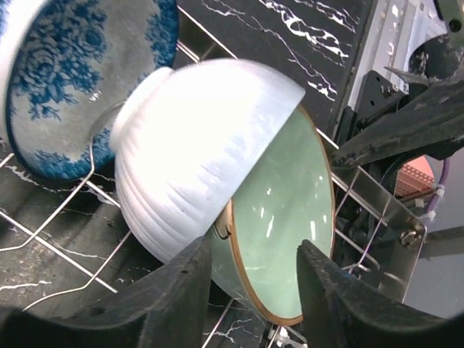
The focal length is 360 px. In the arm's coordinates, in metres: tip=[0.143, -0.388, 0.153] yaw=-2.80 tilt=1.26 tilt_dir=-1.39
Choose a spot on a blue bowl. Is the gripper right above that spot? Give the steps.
Blue bowl: at (67, 53)
Going straight down, the gripper lands at: (171, 281)
Gap right in the image ≈ -0.089 m
Gap up in the image ≈ 0.116 m
Image right, in the arm's axes = (cos(yaw), sin(yaw)) = (cos(-2.80), sin(-2.80)) = (-0.942, -0.335)
Image up, in the arm's axes = (-sin(yaw), cos(yaw)) = (0.335, -0.942)
Move = gap right · image right + gap up · image up = -0.089 · (-0.942, -0.335) + 0.116 · (0.335, -0.942) = (0.123, -0.079) m
New position = tip + move = (0.143, -0.388) + (0.123, -0.079) = (0.266, -0.467) m
Length of the move = √(0.123² + (-0.079)²) = 0.146 m
Lined up (within 0.02 m)? 0.146 ≥ 0.02, so no
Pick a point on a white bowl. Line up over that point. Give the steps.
White bowl: at (202, 117)
Going straight down, the gripper lands at: (171, 281)
Gap right in the image ≈ -0.027 m (measured in the arm's xy plane; from this camera angle, the point appears right of the landing spot)
Gap up in the image ≈ 0.050 m
Image right, in the arm's axes = (cos(yaw), sin(yaw)) = (cos(-2.80), sin(-2.80)) = (-0.942, -0.335)
Image up, in the arm's axes = (-sin(yaw), cos(yaw)) = (0.335, -0.942)
Move = gap right · image right + gap up · image up = -0.027 · (-0.942, -0.335) + 0.050 · (0.335, -0.942) = (0.042, -0.038) m
New position = tip + move = (0.143, -0.388) + (0.042, -0.038) = (0.185, -0.426) m
Length of the move = √(0.042² + (-0.038)²) = 0.057 m
Lined up before the move (within 0.02 m)? 0.057 ≥ 0.02, so no
